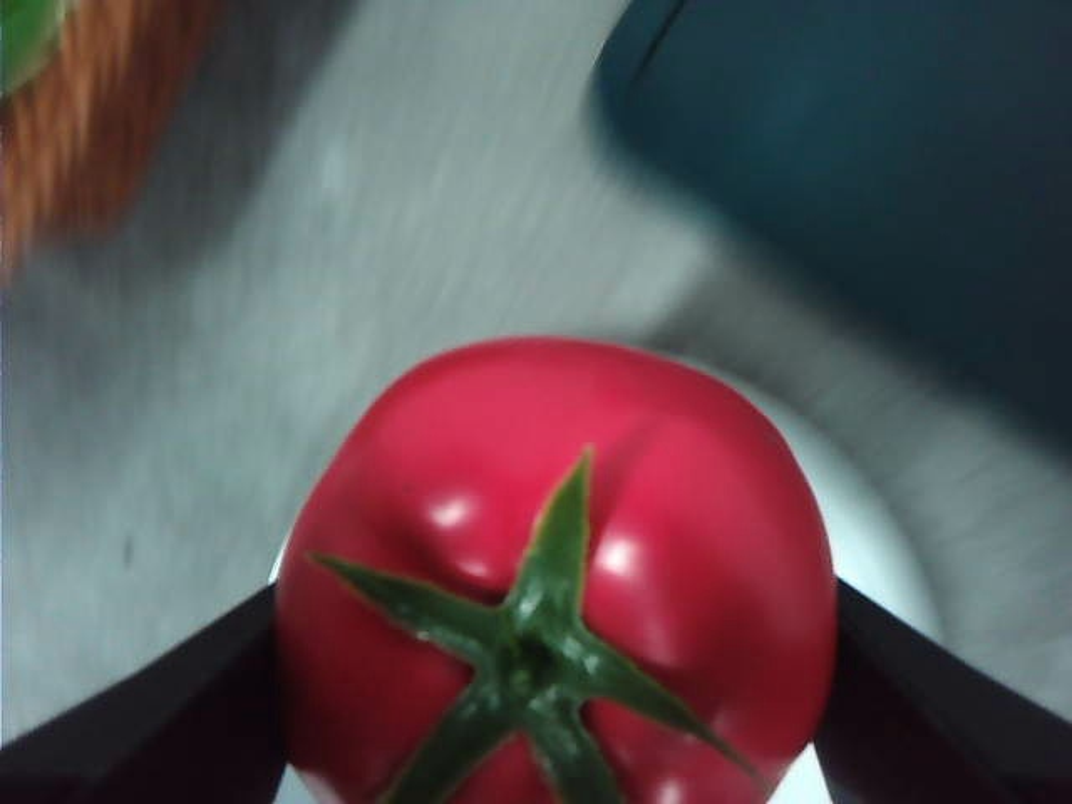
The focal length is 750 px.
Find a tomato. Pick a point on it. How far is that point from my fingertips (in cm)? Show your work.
Where the fingertips would meet: at (555, 581), depth ~ 12.3 cm
Tomato: at (675, 669), depth ~ 7.5 cm
Ahead = object depth - fingertip depth = 7.5 - 12.3 = -4.8 cm
Right of the fingertips ~ 1.2 cm
Down from the fingertips ~ -0.3 cm
Straight-line distance = sqrt(ahead**2 + right**2 + down**2) = sqrt((-4.8)**2 + 1.2**2 + (-0.3)**2) = 5.0 cm
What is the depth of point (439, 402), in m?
0.09
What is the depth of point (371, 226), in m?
0.23
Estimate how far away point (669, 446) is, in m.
0.08
